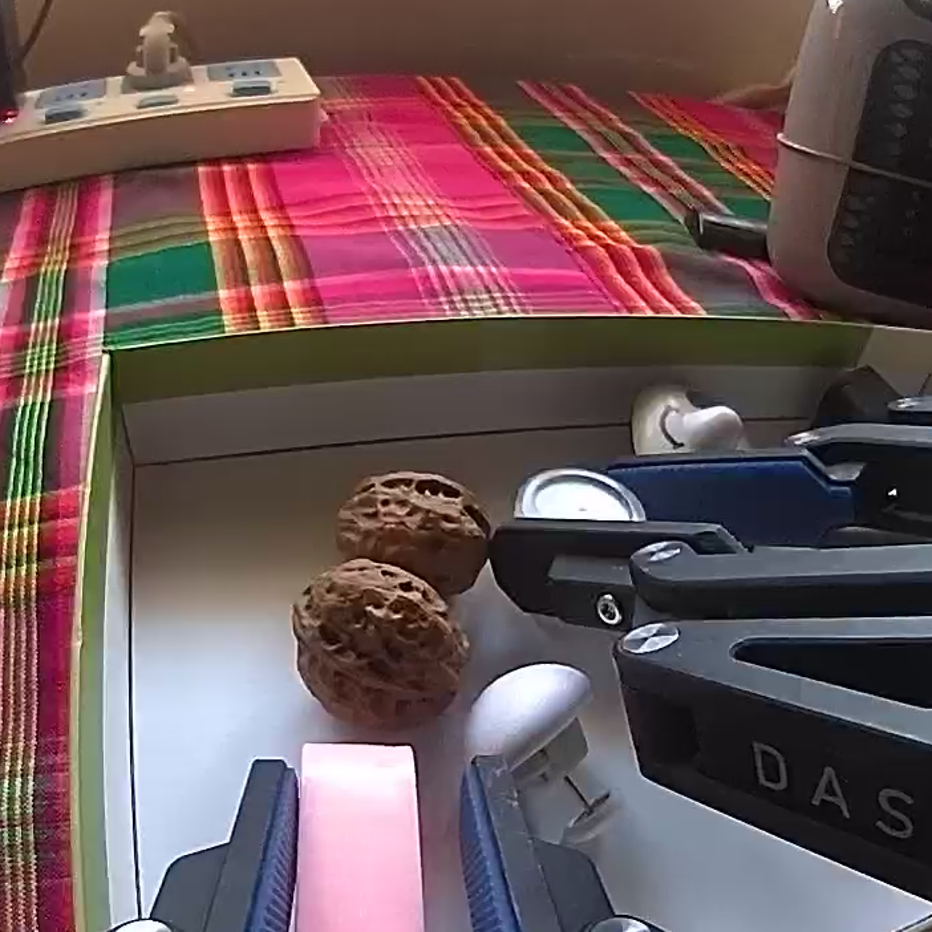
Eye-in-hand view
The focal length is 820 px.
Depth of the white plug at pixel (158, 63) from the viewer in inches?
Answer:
12.1
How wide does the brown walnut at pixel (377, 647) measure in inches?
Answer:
1.2
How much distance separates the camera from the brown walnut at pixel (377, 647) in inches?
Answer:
5.2
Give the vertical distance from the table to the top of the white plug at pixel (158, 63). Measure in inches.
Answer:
2.0
